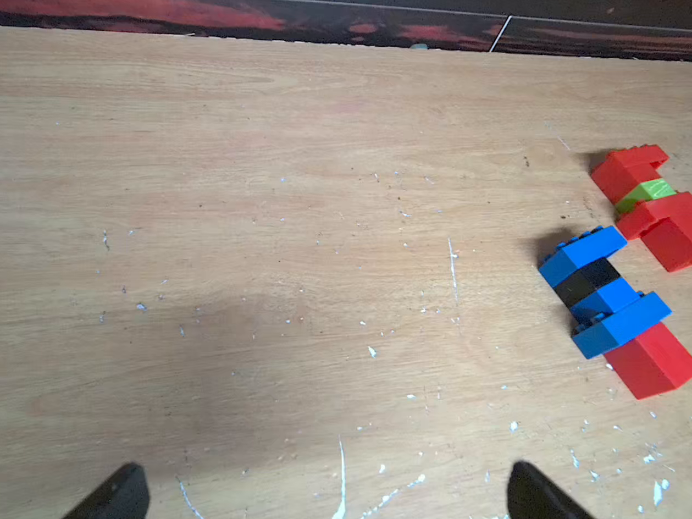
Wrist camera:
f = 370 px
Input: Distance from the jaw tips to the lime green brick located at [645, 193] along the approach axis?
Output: 27.3 centimetres
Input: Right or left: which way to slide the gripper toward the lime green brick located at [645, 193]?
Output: right
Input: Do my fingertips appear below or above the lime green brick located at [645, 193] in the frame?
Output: below
